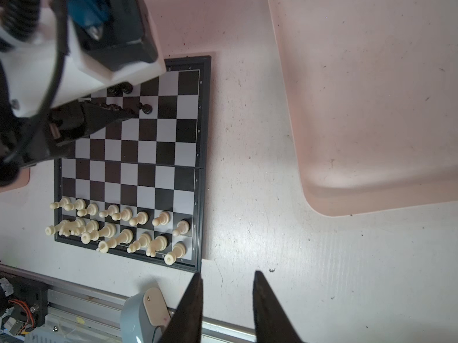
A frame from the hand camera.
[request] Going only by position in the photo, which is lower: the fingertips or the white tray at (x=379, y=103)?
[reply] The fingertips are lower in the photo.
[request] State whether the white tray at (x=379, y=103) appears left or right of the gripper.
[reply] Right!
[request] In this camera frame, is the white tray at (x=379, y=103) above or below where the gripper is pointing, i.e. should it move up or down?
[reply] That's a move up.
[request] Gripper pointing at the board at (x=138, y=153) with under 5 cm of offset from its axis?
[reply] No
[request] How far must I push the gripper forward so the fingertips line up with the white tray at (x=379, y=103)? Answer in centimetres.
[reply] Still 14.8 cm.
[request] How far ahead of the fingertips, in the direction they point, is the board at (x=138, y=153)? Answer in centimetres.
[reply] 18.3 cm from the fingertips.
